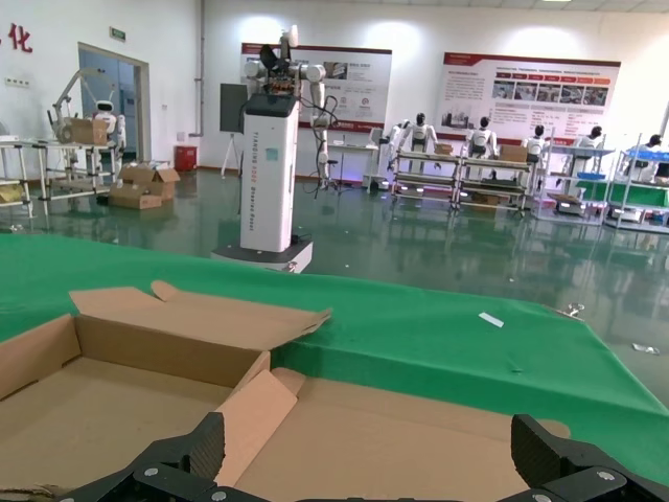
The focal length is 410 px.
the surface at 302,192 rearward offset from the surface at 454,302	526 centimetres
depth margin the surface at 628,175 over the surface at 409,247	104 centimetres
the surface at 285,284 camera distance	78 centimetres
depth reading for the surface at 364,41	621 centimetres
